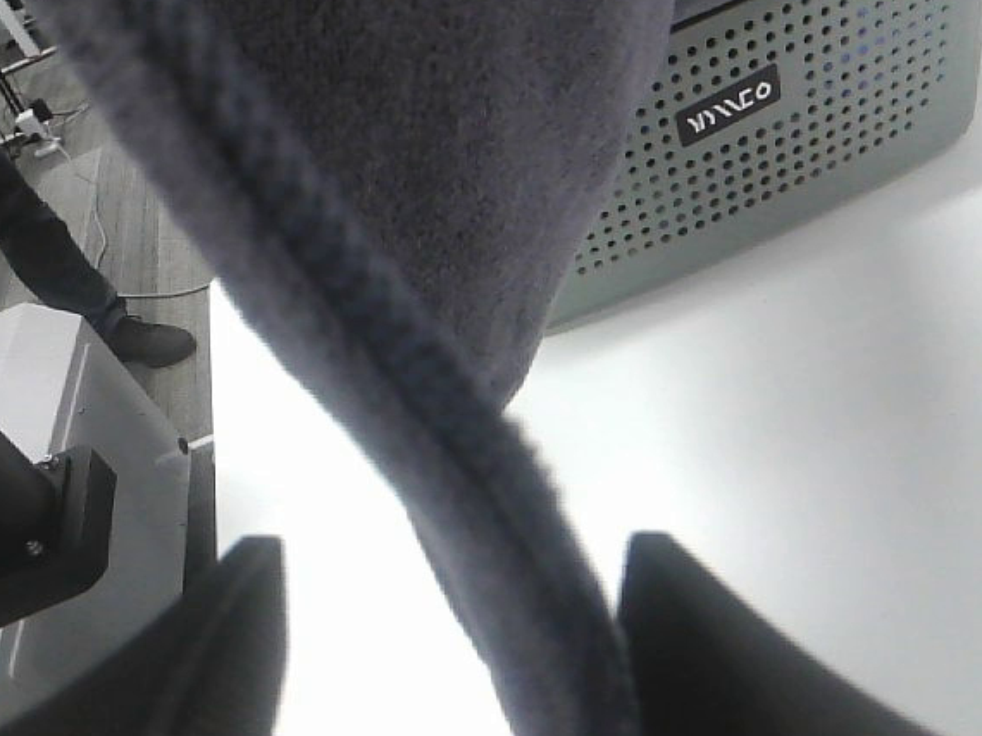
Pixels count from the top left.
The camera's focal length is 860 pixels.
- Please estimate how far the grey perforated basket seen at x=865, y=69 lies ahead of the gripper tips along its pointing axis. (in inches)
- About 14.9 inches.
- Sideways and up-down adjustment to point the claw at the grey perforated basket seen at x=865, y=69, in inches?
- Right 8.9 inches / up 2.3 inches.
